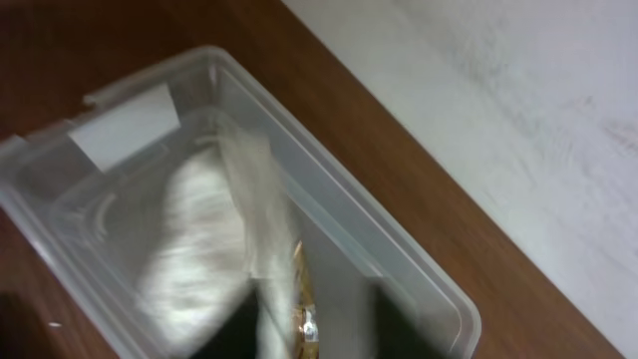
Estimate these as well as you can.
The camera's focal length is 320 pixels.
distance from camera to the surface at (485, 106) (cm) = 32.9
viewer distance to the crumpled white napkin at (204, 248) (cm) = 28.7
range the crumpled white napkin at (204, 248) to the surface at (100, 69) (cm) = 24.4
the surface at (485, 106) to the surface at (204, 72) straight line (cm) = 27.6
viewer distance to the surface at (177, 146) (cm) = 34.4
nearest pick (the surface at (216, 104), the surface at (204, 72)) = surface at (204, 72)
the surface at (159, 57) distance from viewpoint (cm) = 38.3
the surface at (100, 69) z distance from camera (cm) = 35.8
